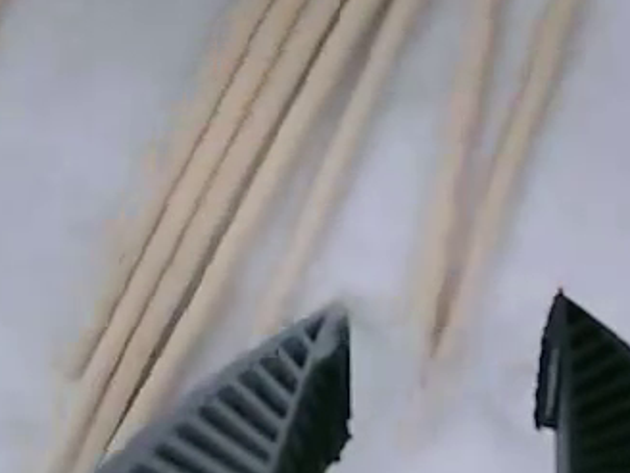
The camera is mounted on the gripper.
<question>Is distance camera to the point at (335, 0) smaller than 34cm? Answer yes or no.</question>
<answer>yes</answer>
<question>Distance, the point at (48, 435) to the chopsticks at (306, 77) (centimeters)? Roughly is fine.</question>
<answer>Close to 11cm.</answer>
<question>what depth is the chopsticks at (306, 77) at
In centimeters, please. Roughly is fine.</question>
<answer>About 17cm.</answer>
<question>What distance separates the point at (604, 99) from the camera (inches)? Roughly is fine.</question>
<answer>Maybe 6in.</answer>
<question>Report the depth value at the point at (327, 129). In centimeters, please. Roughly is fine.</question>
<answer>18cm, roughly.</answer>
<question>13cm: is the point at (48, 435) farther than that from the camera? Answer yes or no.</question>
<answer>yes</answer>
